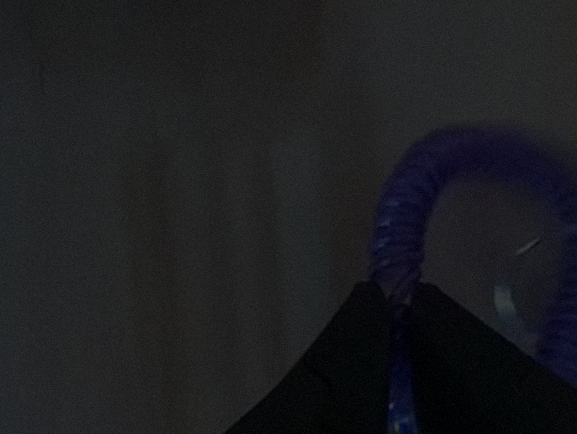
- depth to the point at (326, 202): 0.12 m
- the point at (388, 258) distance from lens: 0.11 m
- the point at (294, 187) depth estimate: 0.12 m
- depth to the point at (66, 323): 0.13 m
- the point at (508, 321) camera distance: 0.11 m
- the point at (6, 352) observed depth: 0.13 m
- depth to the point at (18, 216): 0.13 m
